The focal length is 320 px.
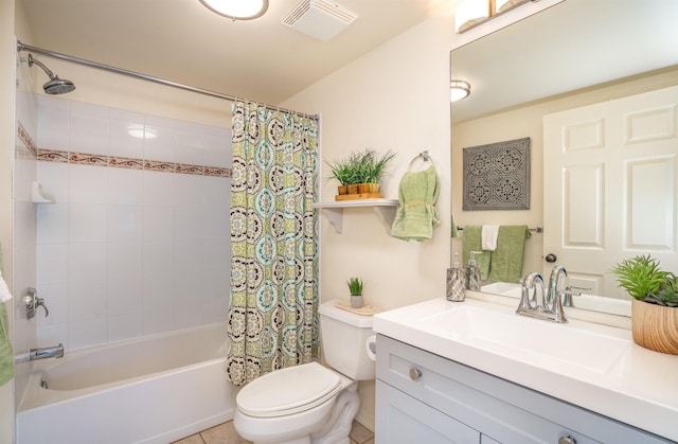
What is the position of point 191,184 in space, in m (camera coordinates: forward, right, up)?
(2.60, -1.21, 0.30)

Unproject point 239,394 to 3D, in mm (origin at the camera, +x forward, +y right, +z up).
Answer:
(1509, -470, -820)

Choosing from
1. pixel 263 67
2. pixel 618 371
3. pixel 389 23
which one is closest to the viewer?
pixel 618 371

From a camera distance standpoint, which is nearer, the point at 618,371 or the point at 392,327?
the point at 618,371

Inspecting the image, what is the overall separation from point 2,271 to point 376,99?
1.90 meters

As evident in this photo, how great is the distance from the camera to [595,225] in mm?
1121

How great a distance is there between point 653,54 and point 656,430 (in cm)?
109

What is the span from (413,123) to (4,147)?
1804 millimetres

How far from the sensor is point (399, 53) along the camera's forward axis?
1743 mm

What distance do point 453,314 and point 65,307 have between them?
2.40 meters

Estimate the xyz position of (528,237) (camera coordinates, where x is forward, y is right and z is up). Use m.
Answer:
(1.29, 0.77, -0.06)

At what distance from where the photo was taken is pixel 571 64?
3.85 ft

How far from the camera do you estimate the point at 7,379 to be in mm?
1042

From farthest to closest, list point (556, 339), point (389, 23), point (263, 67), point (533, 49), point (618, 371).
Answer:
point (263, 67), point (389, 23), point (533, 49), point (556, 339), point (618, 371)

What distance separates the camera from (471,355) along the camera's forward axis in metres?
0.88

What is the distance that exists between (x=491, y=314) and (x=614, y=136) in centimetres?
75

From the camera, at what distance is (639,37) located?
1.05 m

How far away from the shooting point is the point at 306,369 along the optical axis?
174 cm

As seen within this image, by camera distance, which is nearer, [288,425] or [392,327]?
[392,327]

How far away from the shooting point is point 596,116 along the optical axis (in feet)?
3.65

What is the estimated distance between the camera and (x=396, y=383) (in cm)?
110

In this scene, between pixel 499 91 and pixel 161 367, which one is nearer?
pixel 499 91

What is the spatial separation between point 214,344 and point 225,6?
2.36 m
